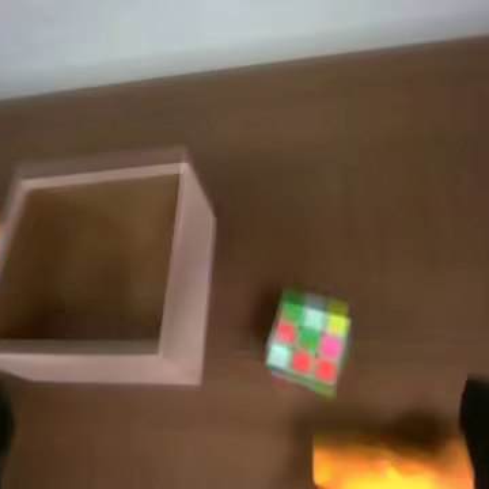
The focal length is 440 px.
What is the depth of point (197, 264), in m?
0.425
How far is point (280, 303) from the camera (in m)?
0.432
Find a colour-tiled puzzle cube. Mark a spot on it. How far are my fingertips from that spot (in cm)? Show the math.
Where the fingertips would meet: at (223, 404), depth ≈ 9.5 cm
Colour-tiled puzzle cube: at (307, 344), depth ≈ 35.3 cm
Forward = object depth − fingertip depth = 35.3 − 9.5 = 25.8 cm
Right of the fingertips ≈ 6.7 cm
Down from the fingertips ≈ 4.6 cm
Straight-line distance = √(forward² + right² + down²) = √(25.8² + 6.7² + 4.6²) = 27.0 cm
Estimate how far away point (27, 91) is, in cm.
71.5
